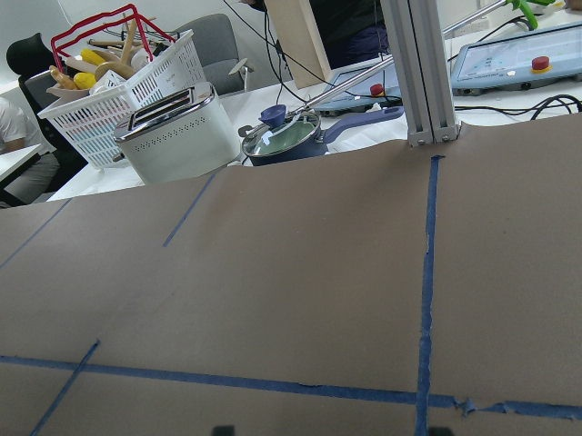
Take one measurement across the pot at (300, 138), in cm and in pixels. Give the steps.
Real size ≈ 31.3 cm
Edge pixels: (242, 144), (398, 118)
Size in the image = sqrt((398 - 242)^2 + (144 - 118)^2) = 158 px
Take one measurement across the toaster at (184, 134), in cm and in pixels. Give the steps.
Real size ≈ 23.8 cm
Edge pixels: (129, 161), (227, 115)
Size in the image = sqrt((227 - 129)^2 + (161 - 115)^2) = 108 px
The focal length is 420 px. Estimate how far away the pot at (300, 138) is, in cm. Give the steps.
Distance = focal length * real size / size in the image = 420 * 31.3 / 158 = 83.2 cm
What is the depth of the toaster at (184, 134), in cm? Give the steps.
Distance = focal length * real size / size in the image = 420 * 23.8 / 108 = 92.6 cm
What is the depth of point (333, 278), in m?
0.469
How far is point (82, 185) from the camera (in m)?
1.205
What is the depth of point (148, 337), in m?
0.506
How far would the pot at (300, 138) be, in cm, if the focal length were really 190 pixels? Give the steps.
Distance = focal length * real size / size in the image = 190 * 31.3 / 158 = 37.6 cm
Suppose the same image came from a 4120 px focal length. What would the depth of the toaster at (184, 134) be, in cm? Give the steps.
Distance = focal length * real size / size in the image = 4120 * 23.8 / 108 = 907.9 cm
